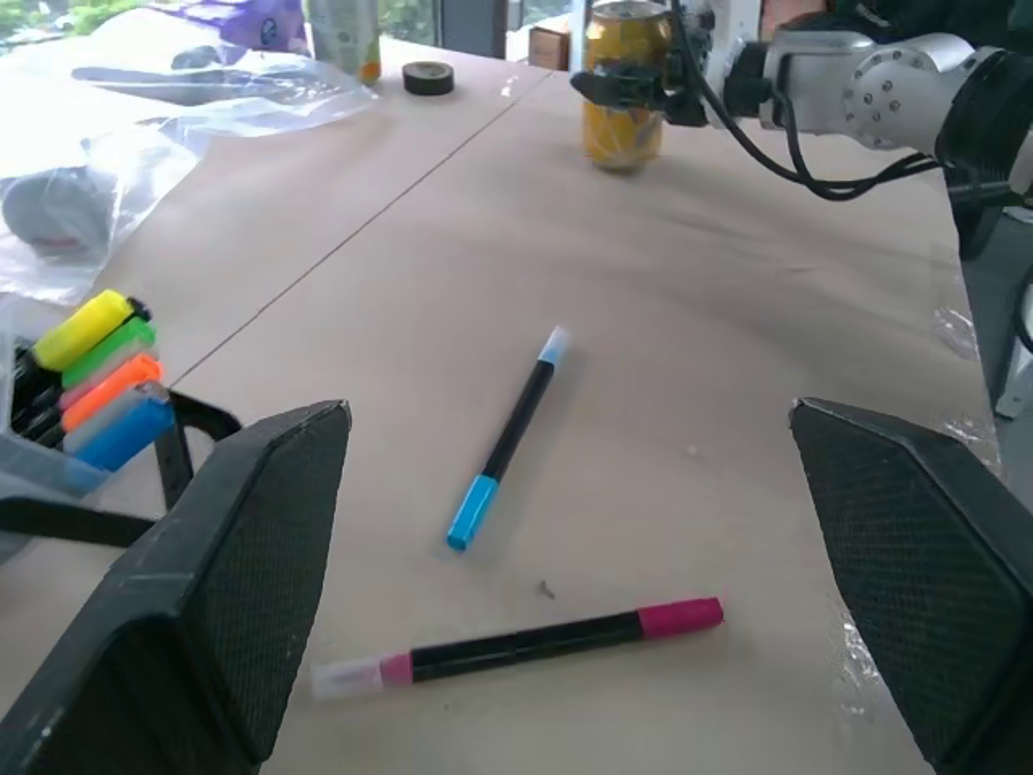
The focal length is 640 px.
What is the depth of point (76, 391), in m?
0.193
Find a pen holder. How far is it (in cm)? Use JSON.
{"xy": [34, 472], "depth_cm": 17.2}
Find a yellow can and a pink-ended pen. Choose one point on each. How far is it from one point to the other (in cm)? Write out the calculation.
Yellow can: pixel (630, 31), depth ≈ 42.4 cm
Pink-ended pen: pixel (375, 674), depth ≈ 20.4 cm
Offset in the image plane ≈ 35.4 cm
Depth offset = 42.4 - 20.4 = 22.0 cm
Distance = √(offset in the image plane² + depth offset²) = √(35.4² + 22.0²) = 41.7 cm
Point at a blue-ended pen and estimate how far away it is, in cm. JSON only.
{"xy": [478, 499], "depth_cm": 25.3}
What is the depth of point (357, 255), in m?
0.387
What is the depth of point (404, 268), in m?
0.380
